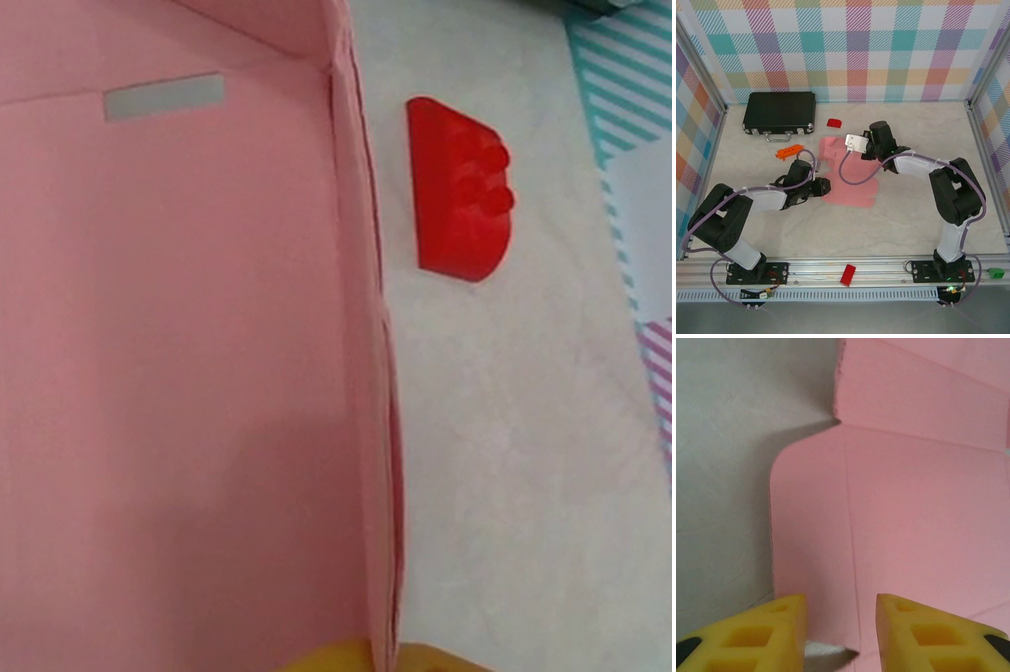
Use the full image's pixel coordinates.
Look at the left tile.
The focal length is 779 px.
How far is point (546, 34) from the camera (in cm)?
36.3
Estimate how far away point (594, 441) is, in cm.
33.3
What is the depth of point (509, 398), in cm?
29.7
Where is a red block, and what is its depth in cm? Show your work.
Pixel: (461, 188)
Edge pixels: (457, 112), (469, 282)
Apparent size = √((469 - 457)² + (282 - 112)²) = 170 px
Physical size ≈ 6.0 cm
Depth = focal length × physical size / apparent size = 779 × 6.0 / 170 = 27.5 cm
